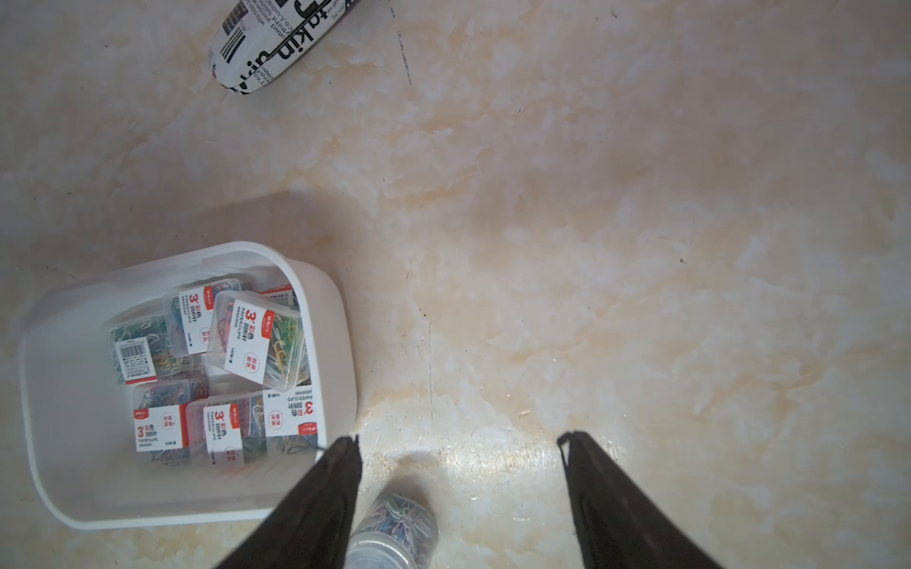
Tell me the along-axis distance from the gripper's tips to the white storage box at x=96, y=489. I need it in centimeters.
Along where the gripper points, the separation between its tips and the white storage box at x=96, y=489 is 9.1cm.
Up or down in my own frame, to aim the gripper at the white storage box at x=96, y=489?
In the gripper's own frame, the vertical direction toward the white storage box at x=96, y=489 is down.
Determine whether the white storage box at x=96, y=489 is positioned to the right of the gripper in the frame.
Nope.
